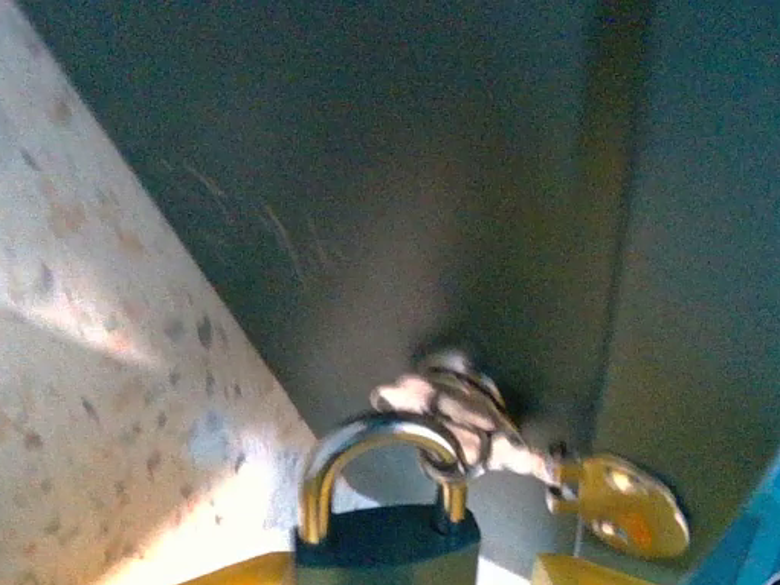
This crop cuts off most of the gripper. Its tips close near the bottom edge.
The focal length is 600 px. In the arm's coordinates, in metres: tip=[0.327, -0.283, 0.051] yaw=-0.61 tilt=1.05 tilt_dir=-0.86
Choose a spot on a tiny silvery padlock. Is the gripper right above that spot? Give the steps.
Tiny silvery padlock: pixel (385, 573)
Going straight down, the gripper lands at: (229, 481)
Gap right in the picture ≈ -0.008 m (measured parallel to the ground, though from here the point appears right of the landing spot)
Gap up in the picture ≈ 0.013 m (measured parallel to the ground, though from here the point appears below the landing spot)
Picture right, in the arm's axes = (cos(yaw), sin(yaw)) = (cos(-0.61), sin(-0.61)) = (0.820, -0.573)
Picture up, in the arm's axes = (-sin(yaw), cos(yaw)) = (0.573, 0.820)
Move = gap right * picture right + gap up * picture up = -0.008 * (0.820, -0.573) + 0.013 * (0.573, 0.820) = (0.001, 0.015) m
Target = tip + move = (0.327, -0.283) + (0.001, 0.015) = (0.328, -0.268) m
Distance to move = sqrt(0.001^2 + 0.015^2) = 0.015 m
Lined up (within 0.02 m)? 0.015 < 0.02, so yes
